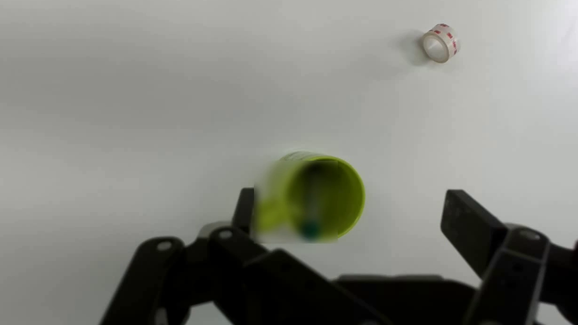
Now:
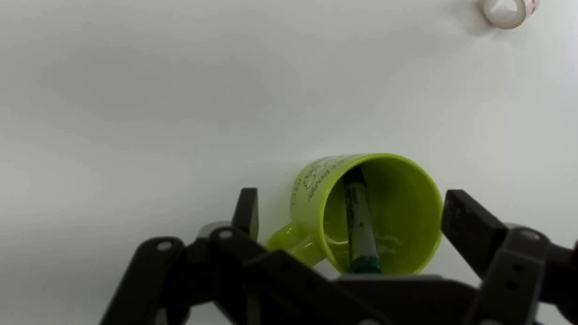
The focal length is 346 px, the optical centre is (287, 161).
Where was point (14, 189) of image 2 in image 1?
[70, 164]
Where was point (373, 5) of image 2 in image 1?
[338, 39]
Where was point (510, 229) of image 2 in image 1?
on the gripper
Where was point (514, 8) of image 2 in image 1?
[442, 49]
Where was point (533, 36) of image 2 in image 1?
[461, 67]
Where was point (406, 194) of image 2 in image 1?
[344, 183]
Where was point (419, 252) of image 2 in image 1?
[346, 222]
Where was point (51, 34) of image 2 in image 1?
[97, 53]
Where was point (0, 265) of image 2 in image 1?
[59, 216]
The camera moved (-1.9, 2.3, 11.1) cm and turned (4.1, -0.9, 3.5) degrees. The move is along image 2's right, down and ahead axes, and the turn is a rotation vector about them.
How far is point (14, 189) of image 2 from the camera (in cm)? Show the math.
In image 1: (70, 164)
Lens distortion: small
With the camera's turn undone = (70, 164) rotated by (-4.1, 0.9, -3.5) degrees = (78, 202)
Parallax in x = 78 - 14 = 64 px
Pixels from centre = 78 - 287 = -209 px
Depth = (focal length * move right - pixels from centre * move ahead) / parallax = (346 * (-1.9) - (-209) * 11.1) / 64 = (-657.4 - (-2319.9)) / 64 = 1662.5 / 64 = 26.0 cm
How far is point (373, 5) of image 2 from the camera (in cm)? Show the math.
In image 1: (338, 39)
Lens distortion: small
With the camera's turn undone = (338, 39) rotated by (-4.1, 0.9, -3.5) degrees = (336, 63)
Parallax in y = 63 - 5 = 58 px
Pixels from centre = 63 - 161 = -98 px
Depth = (focal length * move down - pixels from centre * move ahead) / parallax = (346 * 2.3 - (-98) * 11.1) / 58 = (795.8 - (-1087.8)) / 58 = 1883.6 / 58 = 32.5 cm
